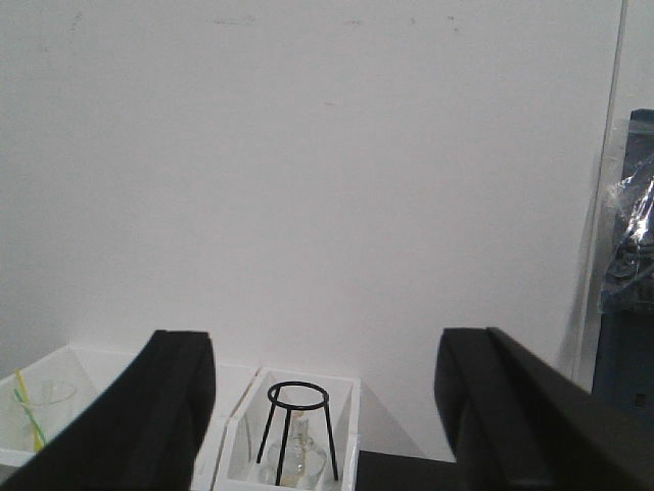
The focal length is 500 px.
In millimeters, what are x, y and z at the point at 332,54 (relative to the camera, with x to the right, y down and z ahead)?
(9, -256, 746)

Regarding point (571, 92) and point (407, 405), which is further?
point (407, 405)

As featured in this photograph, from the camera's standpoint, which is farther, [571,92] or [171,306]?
[171,306]

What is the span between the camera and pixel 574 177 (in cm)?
73.5

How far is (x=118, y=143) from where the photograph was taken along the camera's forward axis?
787 millimetres

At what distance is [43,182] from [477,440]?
0.865 meters

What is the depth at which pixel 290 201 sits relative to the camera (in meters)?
0.772

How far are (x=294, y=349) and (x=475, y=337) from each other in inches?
27.66

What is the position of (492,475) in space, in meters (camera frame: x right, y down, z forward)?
(0.025, 0.037, 0.078)

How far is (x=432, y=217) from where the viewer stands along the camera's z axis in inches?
29.78

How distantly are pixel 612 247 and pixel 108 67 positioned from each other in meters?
0.772

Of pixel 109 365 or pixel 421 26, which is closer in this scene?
pixel 421 26

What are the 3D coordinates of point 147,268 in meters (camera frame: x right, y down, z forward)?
(-0.281, 0.062, 0.799)

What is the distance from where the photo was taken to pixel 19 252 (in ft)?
2.672

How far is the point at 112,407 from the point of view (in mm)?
83

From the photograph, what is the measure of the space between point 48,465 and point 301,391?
0.665 m

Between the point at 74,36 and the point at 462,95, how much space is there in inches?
23.27

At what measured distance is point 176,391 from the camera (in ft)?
0.295

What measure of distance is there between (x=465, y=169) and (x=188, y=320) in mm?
484

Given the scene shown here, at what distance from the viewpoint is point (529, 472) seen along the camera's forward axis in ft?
0.240

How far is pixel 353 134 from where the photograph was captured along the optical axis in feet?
2.478
